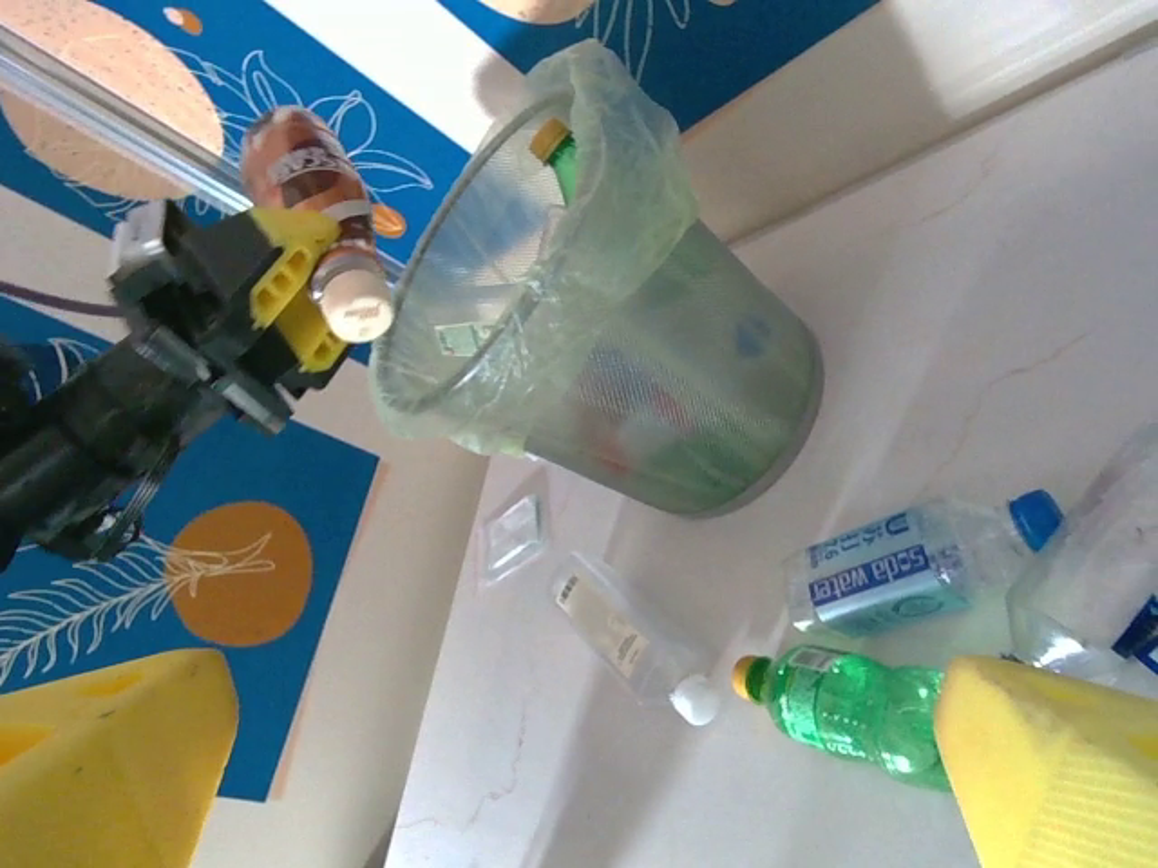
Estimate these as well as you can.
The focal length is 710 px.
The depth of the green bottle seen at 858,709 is thirty-nine centimetres.
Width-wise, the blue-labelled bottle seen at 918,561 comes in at six centimetres.
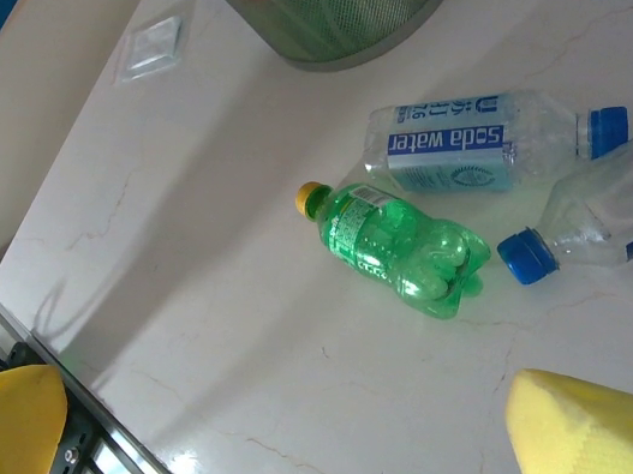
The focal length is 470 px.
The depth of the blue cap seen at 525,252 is twenty-eight centimetres.
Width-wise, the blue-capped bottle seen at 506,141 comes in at six centimetres.
